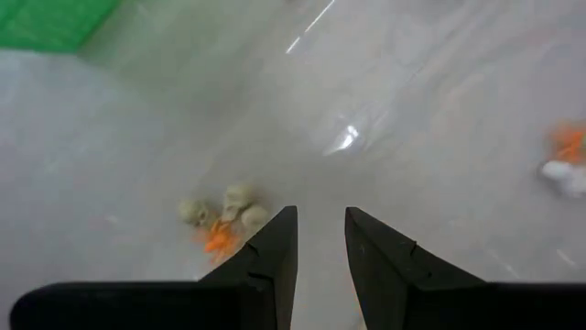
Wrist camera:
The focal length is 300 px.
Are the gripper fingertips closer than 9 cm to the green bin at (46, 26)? no
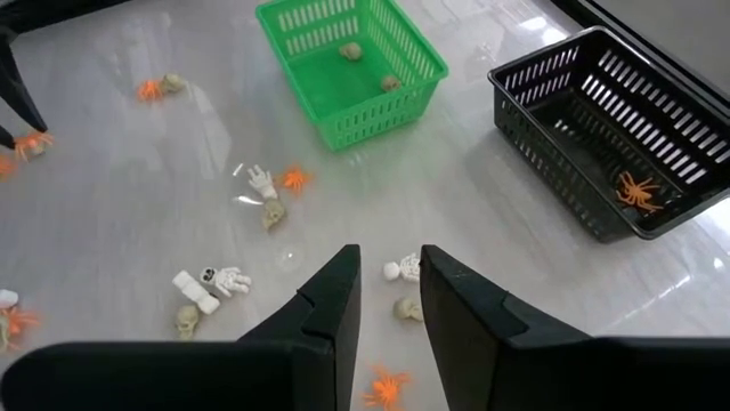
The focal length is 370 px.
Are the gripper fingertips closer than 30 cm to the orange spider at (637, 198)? yes
